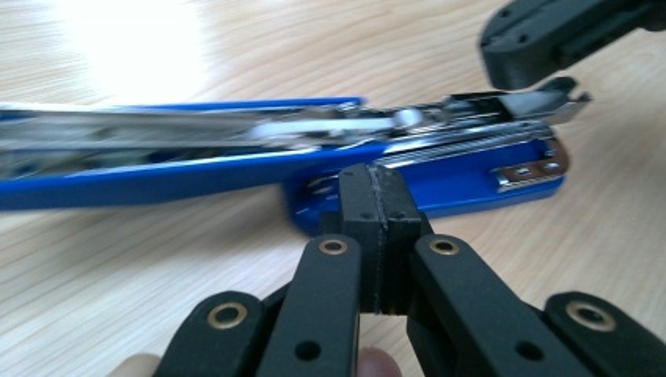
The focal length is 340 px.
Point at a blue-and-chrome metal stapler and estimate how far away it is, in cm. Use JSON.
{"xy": [473, 148], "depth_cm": 13.5}
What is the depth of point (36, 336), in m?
0.09
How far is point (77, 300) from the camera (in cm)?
10.0
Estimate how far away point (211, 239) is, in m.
0.12
